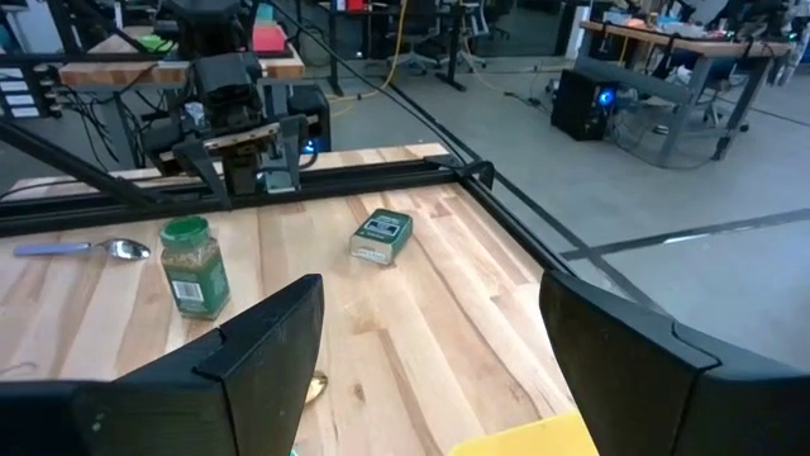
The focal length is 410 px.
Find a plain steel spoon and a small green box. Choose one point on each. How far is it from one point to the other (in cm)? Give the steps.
Plain steel spoon: pixel (124, 248), depth: about 52.5 cm
Small green box: pixel (381, 236), depth: about 53.7 cm
Difference in the image plane: about 33.0 cm
Depth difference = 53.7 - 52.5 = 1.2 cm
Distance = sqrt(difference in the image plane^2 + depth difference^2) = sqrt(33.0^2 + 1.2^2) = 33.0 cm
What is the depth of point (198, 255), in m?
0.398
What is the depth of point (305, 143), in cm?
46.5
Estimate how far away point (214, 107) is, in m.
0.410
